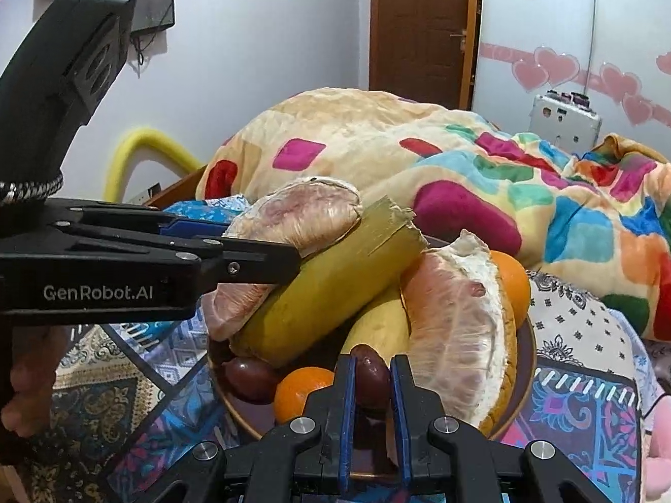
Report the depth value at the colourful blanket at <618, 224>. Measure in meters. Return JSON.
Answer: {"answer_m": 0.396}
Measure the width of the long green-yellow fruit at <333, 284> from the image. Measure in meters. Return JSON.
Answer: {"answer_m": 0.035}
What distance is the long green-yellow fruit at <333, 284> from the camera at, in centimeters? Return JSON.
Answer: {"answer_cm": 14.5}
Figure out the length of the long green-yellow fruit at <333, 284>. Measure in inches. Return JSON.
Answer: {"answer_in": 4.0}
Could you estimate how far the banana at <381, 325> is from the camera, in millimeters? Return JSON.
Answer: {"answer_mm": 144}
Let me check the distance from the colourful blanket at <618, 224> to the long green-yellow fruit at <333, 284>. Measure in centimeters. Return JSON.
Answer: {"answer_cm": 51.7}
